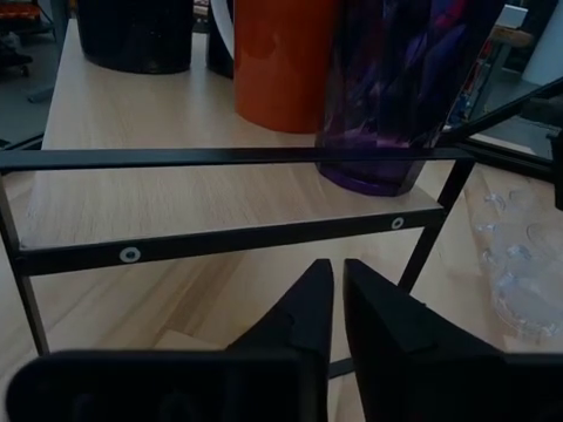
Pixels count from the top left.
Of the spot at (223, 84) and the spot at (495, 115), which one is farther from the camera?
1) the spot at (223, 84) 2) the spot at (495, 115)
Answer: 2
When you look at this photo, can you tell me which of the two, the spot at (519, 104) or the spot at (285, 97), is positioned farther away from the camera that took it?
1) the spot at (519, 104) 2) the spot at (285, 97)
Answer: 1
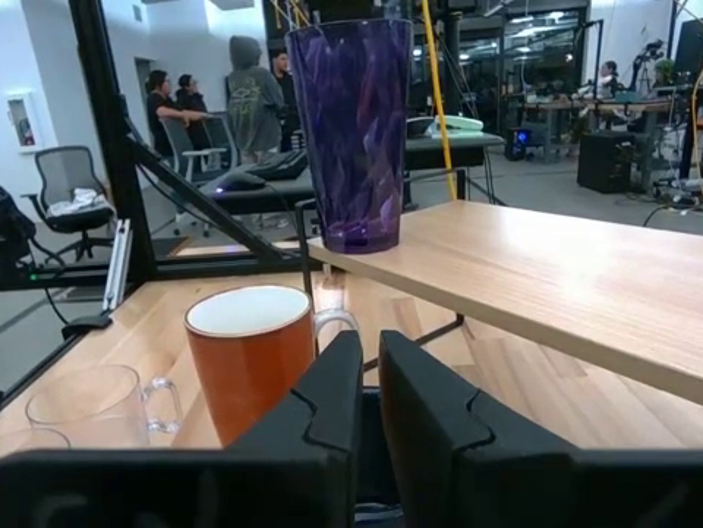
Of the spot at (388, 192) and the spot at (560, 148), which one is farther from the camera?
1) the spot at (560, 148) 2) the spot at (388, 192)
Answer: 1
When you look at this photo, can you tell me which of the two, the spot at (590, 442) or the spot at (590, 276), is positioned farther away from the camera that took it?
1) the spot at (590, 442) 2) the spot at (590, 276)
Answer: 1
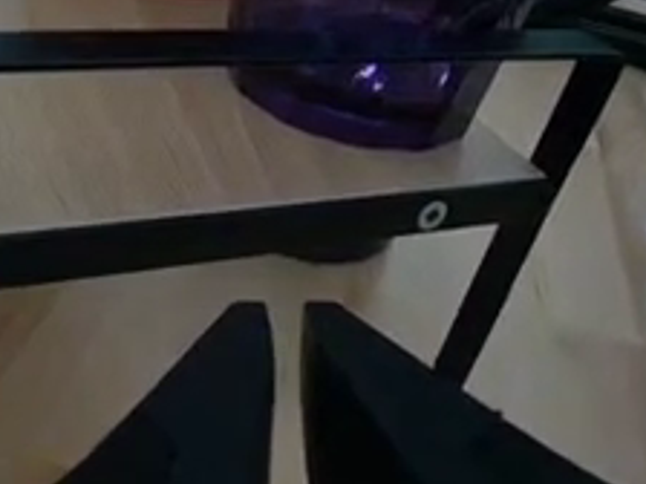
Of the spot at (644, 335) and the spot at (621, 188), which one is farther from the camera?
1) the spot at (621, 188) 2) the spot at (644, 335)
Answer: 1
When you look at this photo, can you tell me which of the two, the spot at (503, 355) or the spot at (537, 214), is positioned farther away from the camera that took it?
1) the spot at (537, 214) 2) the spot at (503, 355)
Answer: 2
